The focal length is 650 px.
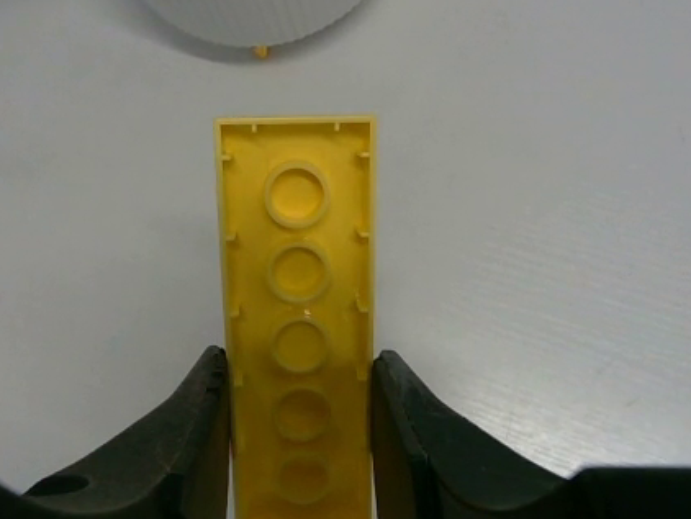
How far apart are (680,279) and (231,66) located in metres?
0.241

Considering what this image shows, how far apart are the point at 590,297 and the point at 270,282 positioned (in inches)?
7.98

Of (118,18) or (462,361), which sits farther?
(118,18)

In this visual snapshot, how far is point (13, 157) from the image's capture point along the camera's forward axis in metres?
0.339

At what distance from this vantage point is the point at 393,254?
0.307 metres

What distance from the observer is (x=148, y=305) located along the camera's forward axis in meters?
0.312

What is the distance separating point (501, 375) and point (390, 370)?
17.4cm

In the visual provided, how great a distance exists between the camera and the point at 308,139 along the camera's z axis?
0.441ft

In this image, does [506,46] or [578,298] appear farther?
[506,46]

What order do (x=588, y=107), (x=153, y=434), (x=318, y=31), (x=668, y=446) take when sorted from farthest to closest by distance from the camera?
(x=318, y=31) → (x=588, y=107) → (x=668, y=446) → (x=153, y=434)

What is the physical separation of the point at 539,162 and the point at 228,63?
16.7cm

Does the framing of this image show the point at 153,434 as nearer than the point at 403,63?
Yes

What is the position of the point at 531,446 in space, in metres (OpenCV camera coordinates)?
(0.080, 0.081, 0.281)

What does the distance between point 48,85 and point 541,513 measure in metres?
0.370

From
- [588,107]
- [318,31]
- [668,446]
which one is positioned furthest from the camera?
[318,31]

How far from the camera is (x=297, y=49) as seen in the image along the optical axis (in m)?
0.336

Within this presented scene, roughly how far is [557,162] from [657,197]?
47 mm

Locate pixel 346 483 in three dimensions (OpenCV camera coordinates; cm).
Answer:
(0.0, 5.0, 14.4)

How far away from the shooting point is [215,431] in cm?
10.7

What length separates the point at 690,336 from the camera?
0.286 meters

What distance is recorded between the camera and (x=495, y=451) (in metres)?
0.089

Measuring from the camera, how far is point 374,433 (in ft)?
0.445

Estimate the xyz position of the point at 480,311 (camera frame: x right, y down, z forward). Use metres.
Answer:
(0.061, 0.024, 0.297)
